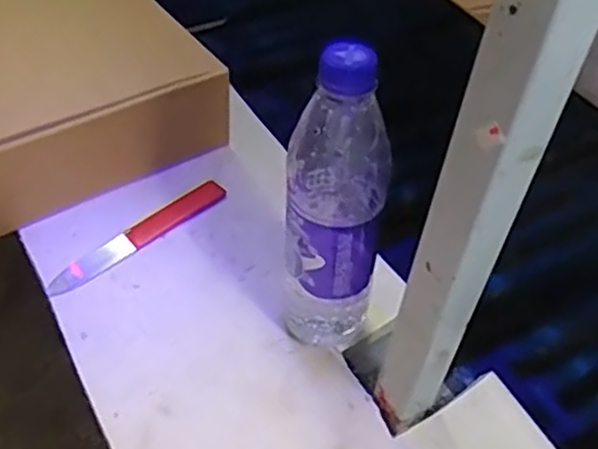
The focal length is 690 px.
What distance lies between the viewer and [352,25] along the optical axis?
1.111 metres

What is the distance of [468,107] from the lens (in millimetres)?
301

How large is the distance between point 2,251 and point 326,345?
1065mm

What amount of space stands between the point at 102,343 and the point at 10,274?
38.03 inches

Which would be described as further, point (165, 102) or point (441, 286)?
point (165, 102)

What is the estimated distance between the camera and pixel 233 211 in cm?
59.0

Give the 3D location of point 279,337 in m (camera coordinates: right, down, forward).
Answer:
(-0.015, 0.084, 0.511)

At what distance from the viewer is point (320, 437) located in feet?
1.497

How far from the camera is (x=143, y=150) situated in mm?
594

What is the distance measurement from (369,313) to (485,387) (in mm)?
96

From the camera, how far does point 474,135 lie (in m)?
0.301

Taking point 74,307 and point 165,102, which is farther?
point 165,102

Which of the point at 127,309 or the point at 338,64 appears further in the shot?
the point at 127,309

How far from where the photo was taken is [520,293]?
66.5cm

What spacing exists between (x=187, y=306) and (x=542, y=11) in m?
0.357

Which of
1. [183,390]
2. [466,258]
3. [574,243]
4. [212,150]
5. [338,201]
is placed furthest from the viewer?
[574,243]

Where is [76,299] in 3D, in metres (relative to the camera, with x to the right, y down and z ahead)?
(-0.170, 0.058, 0.526)

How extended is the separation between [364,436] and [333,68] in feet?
0.798

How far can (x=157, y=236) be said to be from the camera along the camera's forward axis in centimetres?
57.2

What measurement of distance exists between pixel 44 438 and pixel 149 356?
810mm

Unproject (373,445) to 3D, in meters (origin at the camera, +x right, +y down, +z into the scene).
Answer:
(0.049, 0.146, 0.458)

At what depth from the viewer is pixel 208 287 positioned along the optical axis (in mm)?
541

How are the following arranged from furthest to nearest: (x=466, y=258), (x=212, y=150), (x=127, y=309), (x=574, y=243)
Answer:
1. (x=574, y=243)
2. (x=212, y=150)
3. (x=127, y=309)
4. (x=466, y=258)
